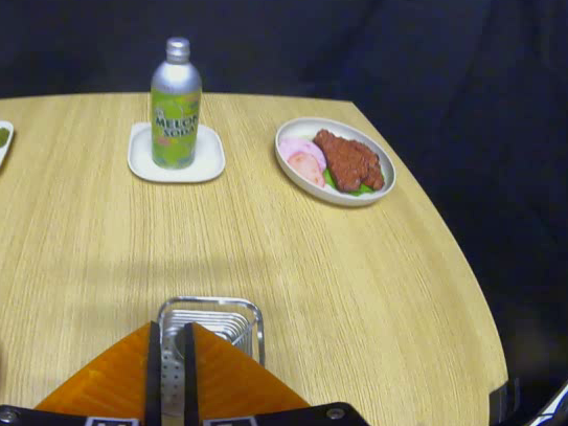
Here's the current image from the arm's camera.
Give me the depth of the small square white saucer at <206, 166>. Give it in centimeters. Format: JSON
=> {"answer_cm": 45.8}
Give me the depth of the wooden table at <81, 240>. Give it in centimeters. Format: JSON
=> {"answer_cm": 32.5}
Give me the depth of the spot at pixel <204, 30>. Give it in centimeters. Format: JSON
=> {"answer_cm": 55.3}
Give me the depth of the spot at pixel <87, 232>. Give it in centimeters. Format: JSON
=> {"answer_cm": 33.6}
Give me the depth of the spot at pixel <246, 50>. Give it in centimeters. Format: JSON
=> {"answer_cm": 61.4}
Give me the depth of the spot at pixel <350, 108>. Give it in centimeters. Format: JSON
=> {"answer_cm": 73.3}
Measure the wooden table at <81, 240> to the spot at pixel <5, 93>, straight line. Give it in centimeters. Format: JSON
=> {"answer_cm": 54.4}
Give me the range from the camera to the spot at pixel <400, 350>. Give it in centimeters. Format: JSON
=> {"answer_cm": 33.6}
